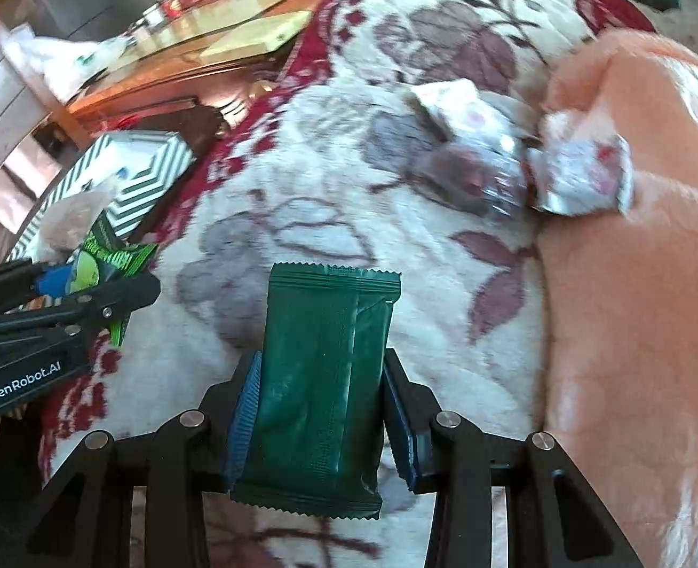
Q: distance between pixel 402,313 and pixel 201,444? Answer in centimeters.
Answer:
Somewhere around 13.7 centimetres.
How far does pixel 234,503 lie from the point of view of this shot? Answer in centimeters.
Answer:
I'd say 14.7 centimetres.
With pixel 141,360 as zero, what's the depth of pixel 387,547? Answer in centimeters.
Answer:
About -7.0 centimetres.
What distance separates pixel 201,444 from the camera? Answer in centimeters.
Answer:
6.7 centimetres from the camera.
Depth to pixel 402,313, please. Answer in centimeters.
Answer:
Around 18.5 centimetres.
